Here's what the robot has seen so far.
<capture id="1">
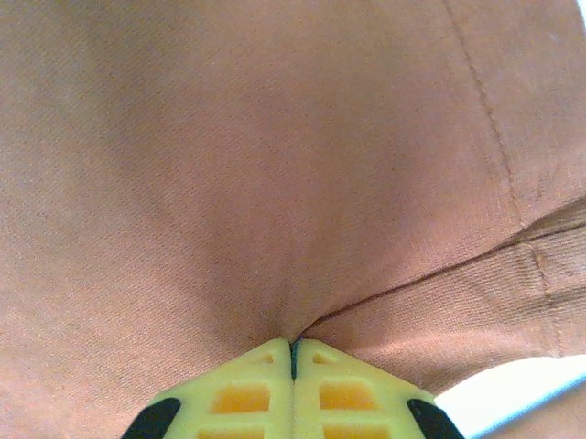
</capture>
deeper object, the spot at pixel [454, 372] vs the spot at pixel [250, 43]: the spot at pixel [454, 372]
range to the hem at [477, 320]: 8.4 cm
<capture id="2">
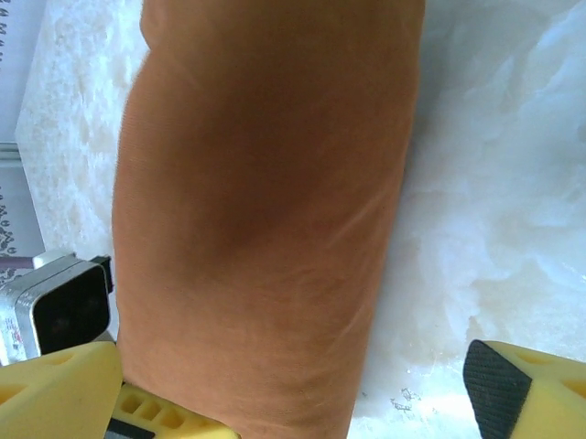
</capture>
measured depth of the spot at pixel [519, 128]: 14.4 cm
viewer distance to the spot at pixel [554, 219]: 14.1 cm
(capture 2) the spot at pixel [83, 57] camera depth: 43.5 cm
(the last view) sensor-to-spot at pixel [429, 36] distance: 16.3 cm
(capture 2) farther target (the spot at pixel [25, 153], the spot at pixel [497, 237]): the spot at pixel [25, 153]
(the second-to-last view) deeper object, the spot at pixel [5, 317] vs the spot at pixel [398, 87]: the spot at pixel [5, 317]
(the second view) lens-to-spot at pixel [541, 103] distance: 13.8 cm
